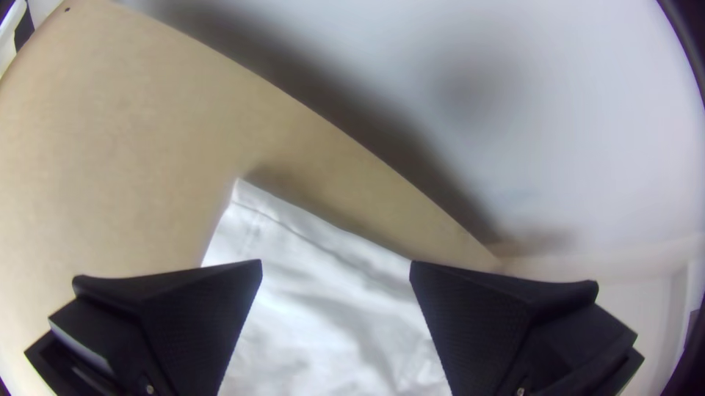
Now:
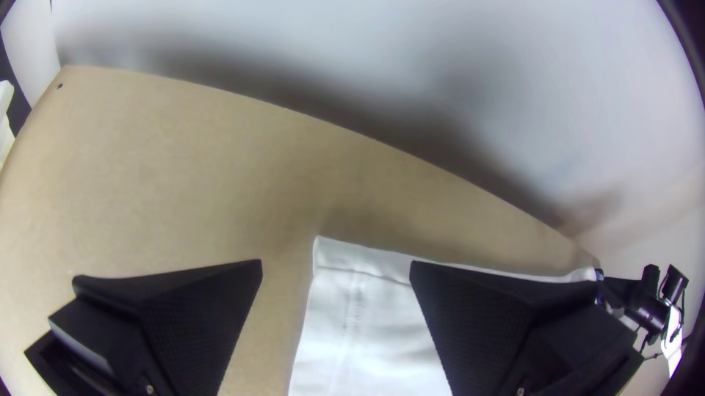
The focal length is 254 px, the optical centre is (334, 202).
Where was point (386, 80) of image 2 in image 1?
[358, 62]
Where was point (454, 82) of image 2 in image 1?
[420, 81]
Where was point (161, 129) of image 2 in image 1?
[144, 69]
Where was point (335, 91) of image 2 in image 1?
[310, 60]
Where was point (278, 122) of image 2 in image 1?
[236, 81]
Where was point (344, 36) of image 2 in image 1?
[330, 14]
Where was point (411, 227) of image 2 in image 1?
[320, 192]
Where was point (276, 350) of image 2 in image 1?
[185, 258]
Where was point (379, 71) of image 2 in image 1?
[353, 53]
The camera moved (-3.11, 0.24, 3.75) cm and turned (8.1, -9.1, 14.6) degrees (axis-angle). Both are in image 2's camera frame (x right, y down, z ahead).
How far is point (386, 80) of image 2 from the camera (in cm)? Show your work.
In image 1: (358, 62)
Lens distortion: too large to triangulate
Depth ≈ 32.7 cm
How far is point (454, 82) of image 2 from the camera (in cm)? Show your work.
In image 1: (420, 81)
Lens distortion: too large to triangulate
Depth ≈ 30.3 cm
